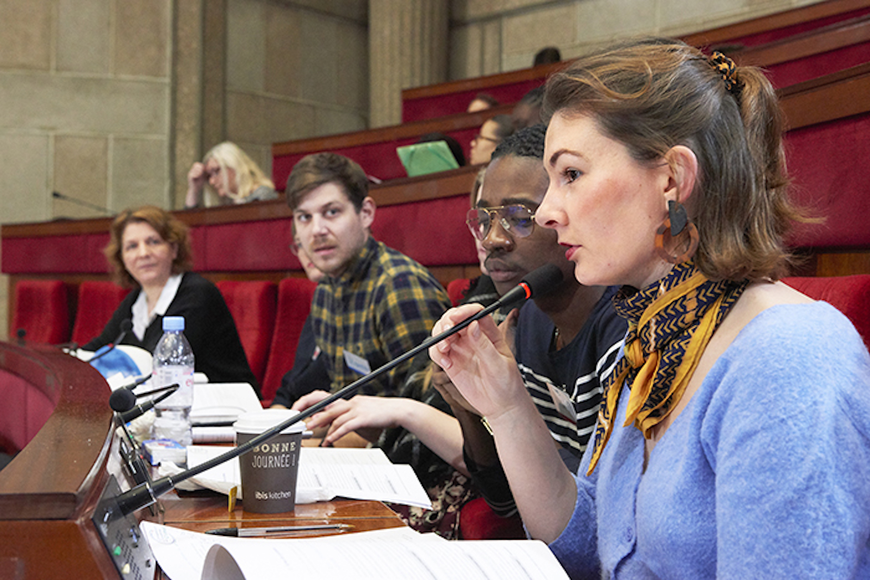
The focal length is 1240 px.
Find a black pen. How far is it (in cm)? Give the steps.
Location: (280, 530)
Edges: (205, 532), (352, 525)
Size in pixels = √((352 - 205)² + (532 - 525)²) = 147 px
Actual size ≈ 14.4 cm
Depth = focal length · actual size / size in pixels = 1240 · 14.4 / 147 = 121.5 cm
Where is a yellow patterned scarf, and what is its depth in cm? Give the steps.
Location: (662, 346)
Edges: (589, 473), (702, 275)
Size in pixels = √((702 - 589)² + (473 - 275)²) = 228 px
Actual size ≈ 20.6 cm
Depth = focal length · actual size / size in pixels = 1240 · 20.6 / 228 = 112.0 cm
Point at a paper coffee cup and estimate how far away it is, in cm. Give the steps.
Location: (269, 461)
Edges: (269, 409), (269, 513)
Size in pixels = 513 - 409 = 104 px
Actual size ≈ 10.9 cm
Depth = focal length · actual size / size in pixels = 1240 · 10.9 / 104 = 130.0 cm
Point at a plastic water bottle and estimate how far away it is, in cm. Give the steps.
Location: (172, 374)
Edges: (173, 317), (175, 441)
Size in pixels = √((175 - 173)² + (441 - 317)²) = 124 px
Actual size ≈ 18.3 cm
Depth = focal length · actual size / size in pixels = 1240 · 18.3 / 124 = 183.0 cm
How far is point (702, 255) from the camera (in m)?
1.107
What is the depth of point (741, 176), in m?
1.117
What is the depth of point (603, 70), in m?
1.157
